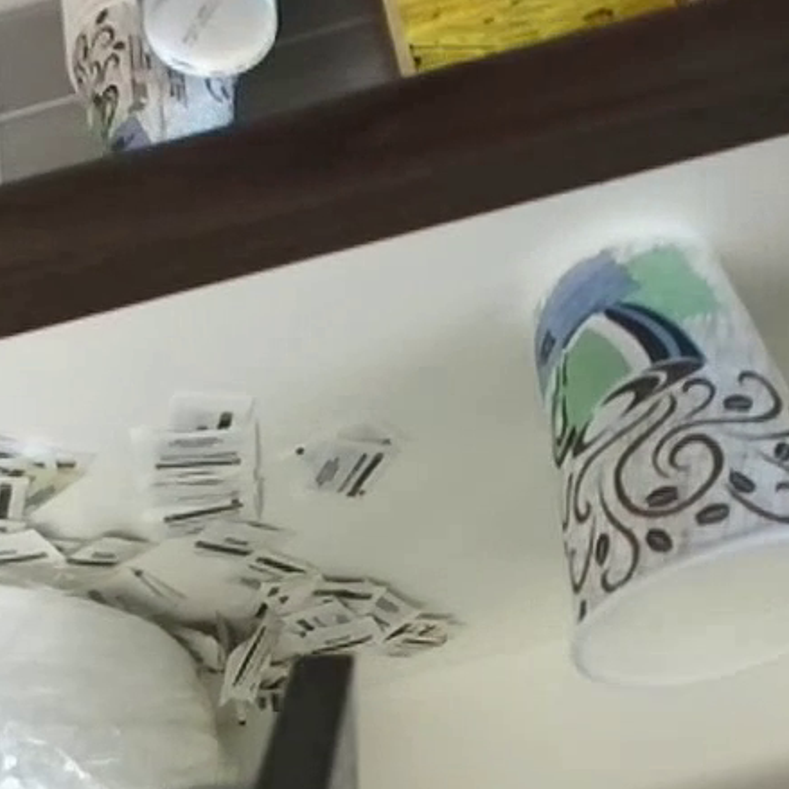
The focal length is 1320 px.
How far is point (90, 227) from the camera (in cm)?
37.7
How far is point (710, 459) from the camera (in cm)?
33.3
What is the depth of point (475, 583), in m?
0.556
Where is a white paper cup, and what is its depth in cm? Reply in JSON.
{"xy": [730, 559], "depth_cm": 32.5}
